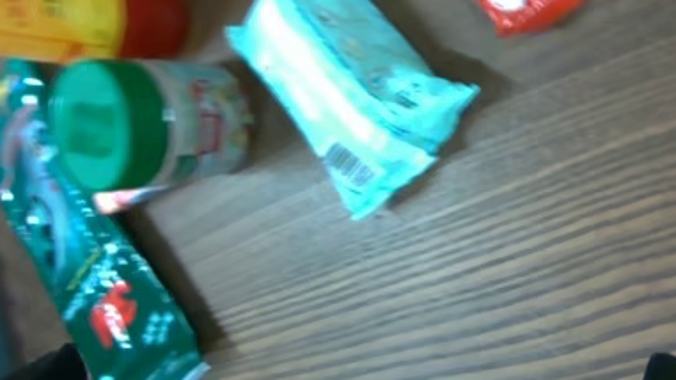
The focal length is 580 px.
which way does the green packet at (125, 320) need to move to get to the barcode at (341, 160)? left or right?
Right
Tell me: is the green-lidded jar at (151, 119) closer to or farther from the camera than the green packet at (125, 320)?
Closer
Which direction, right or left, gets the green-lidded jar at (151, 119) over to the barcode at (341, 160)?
Right
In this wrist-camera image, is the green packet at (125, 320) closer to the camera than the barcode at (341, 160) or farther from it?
Farther
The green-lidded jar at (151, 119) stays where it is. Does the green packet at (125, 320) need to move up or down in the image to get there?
Up
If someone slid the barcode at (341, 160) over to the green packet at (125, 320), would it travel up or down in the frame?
Down
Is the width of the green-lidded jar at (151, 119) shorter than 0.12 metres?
Yes
